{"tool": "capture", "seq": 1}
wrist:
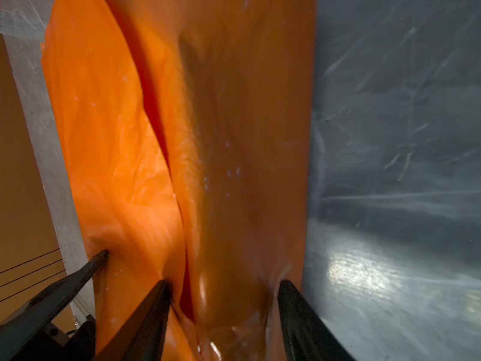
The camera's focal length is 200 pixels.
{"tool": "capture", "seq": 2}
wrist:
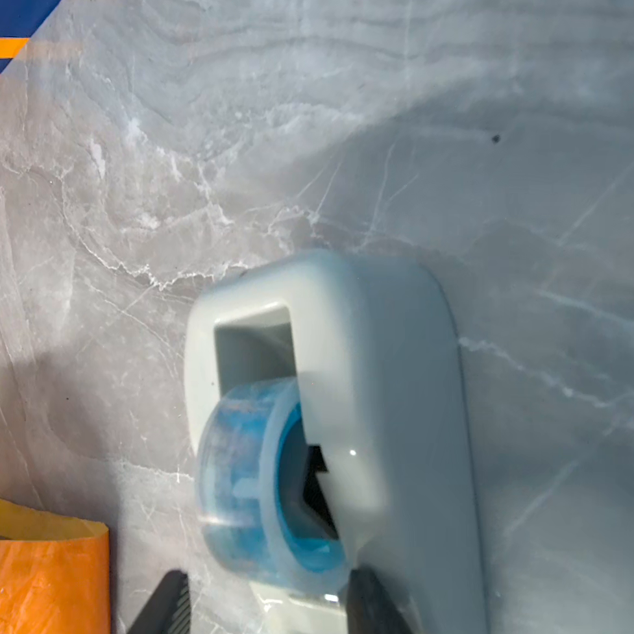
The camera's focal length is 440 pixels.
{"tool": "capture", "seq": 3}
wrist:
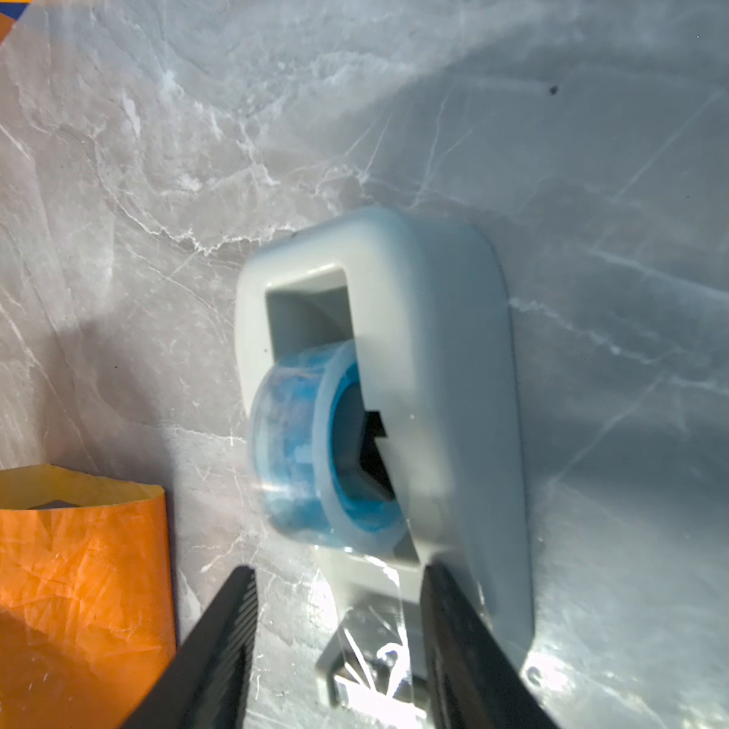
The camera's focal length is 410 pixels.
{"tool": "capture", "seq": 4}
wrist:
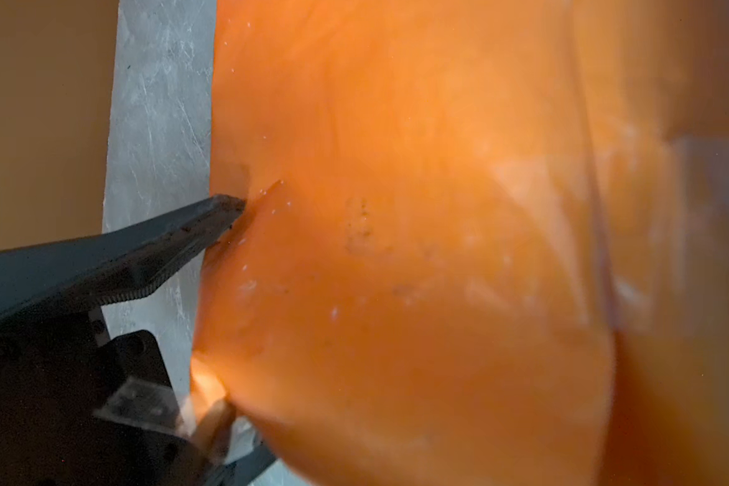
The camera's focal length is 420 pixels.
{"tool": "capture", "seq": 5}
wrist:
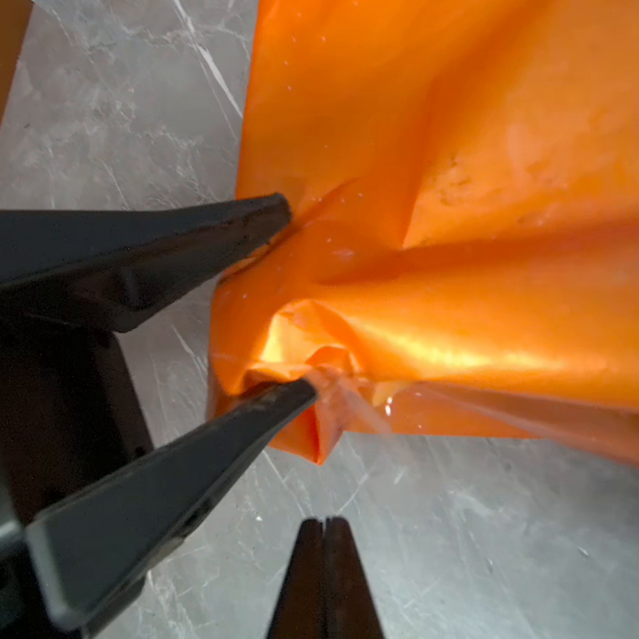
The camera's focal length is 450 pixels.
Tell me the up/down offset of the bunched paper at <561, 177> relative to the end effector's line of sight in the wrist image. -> up by 6.8cm
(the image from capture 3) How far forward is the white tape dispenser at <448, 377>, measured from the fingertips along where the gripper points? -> 0.8cm
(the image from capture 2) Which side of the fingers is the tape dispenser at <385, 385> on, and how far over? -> right by 2.3cm
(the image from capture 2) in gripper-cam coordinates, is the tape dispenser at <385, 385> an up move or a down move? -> up
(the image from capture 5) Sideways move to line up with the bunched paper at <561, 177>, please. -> right by 4.5cm
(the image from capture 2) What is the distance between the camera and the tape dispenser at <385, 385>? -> 8.8cm
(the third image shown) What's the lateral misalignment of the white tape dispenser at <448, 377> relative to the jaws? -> right by 2.1cm
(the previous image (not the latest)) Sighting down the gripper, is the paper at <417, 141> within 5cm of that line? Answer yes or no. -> no
